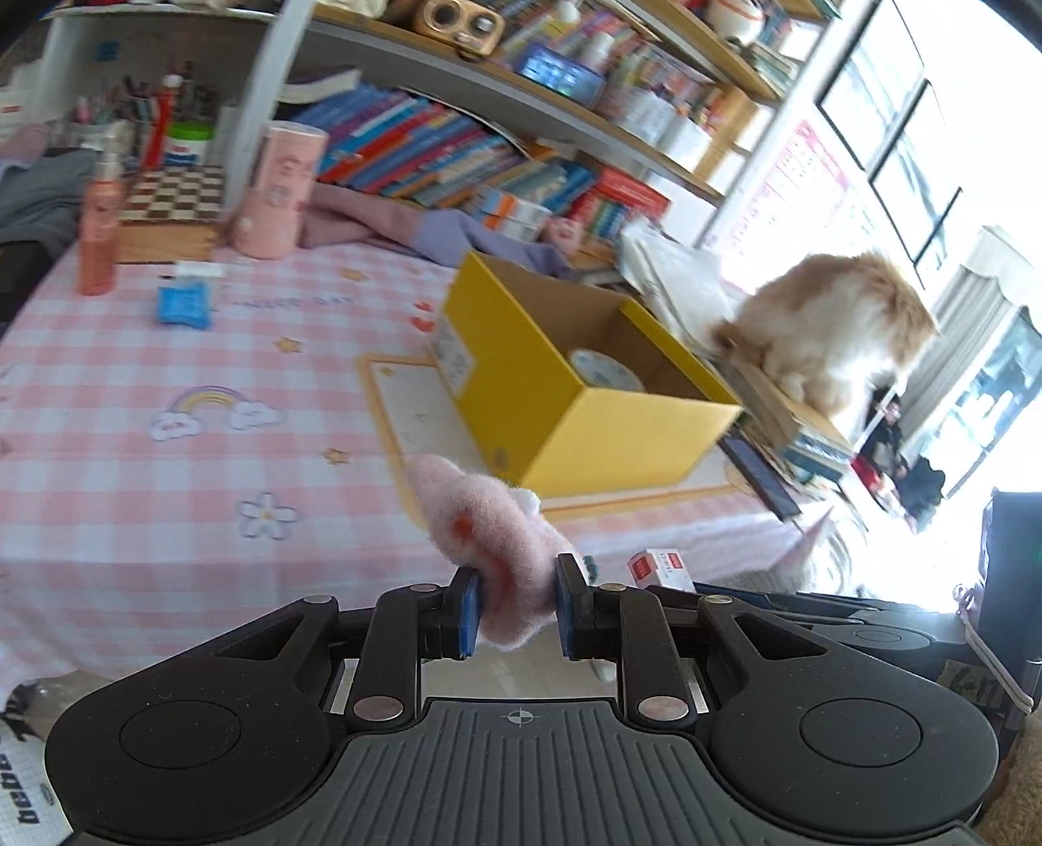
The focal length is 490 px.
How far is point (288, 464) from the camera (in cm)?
30.7
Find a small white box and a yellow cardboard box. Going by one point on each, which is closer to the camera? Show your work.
Small white box: pixel (660, 568), depth ≈ 23.3 cm
Yellow cardboard box: pixel (555, 436), depth ≈ 34.3 cm
Depths: 23.3 < 34.3
Answer: small white box
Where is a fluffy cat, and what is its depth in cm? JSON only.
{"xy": [837, 321], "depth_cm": 58.5}
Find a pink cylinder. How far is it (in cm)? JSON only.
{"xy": [291, 153], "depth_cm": 41.7}
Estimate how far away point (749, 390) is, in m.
0.753
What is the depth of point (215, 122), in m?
0.511
